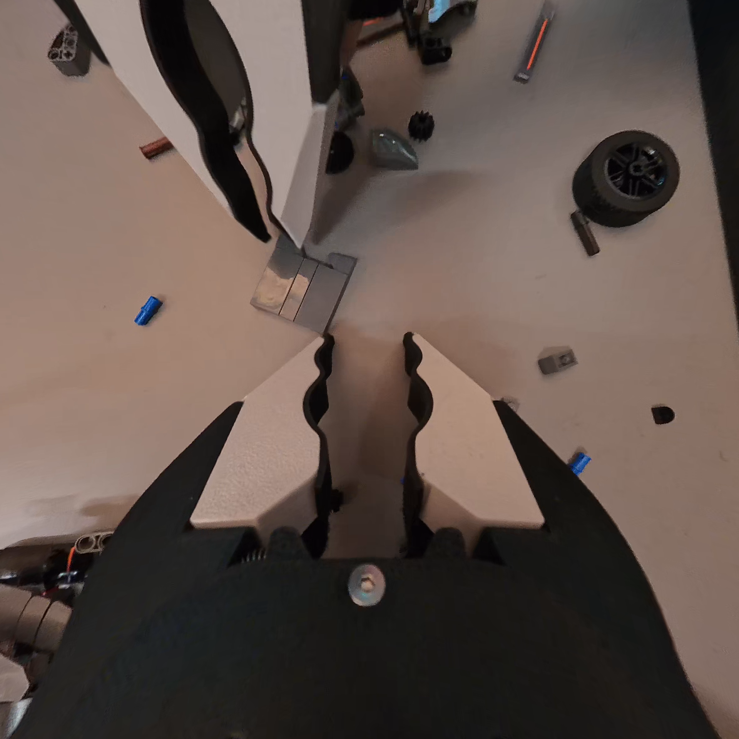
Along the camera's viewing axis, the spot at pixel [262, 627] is 2 inches out.
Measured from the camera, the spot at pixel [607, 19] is 7 inches away.
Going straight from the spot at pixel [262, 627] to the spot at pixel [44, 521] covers 7 inches.
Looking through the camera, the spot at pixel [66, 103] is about 7 inches away.
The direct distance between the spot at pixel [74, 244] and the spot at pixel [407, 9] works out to 9 inches.
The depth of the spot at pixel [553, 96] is 7 inches.
